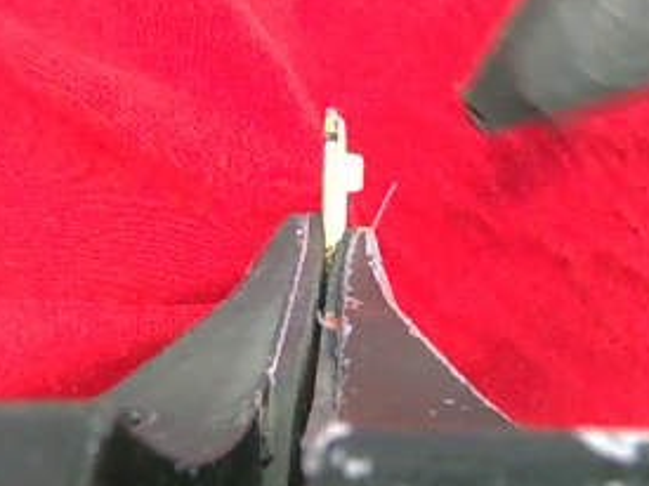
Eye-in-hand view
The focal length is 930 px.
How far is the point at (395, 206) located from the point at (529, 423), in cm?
8.2
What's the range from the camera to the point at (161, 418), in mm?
75
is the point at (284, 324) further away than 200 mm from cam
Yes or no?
no
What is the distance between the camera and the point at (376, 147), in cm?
32.3
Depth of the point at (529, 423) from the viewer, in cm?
28.3
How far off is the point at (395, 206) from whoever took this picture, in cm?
31.3
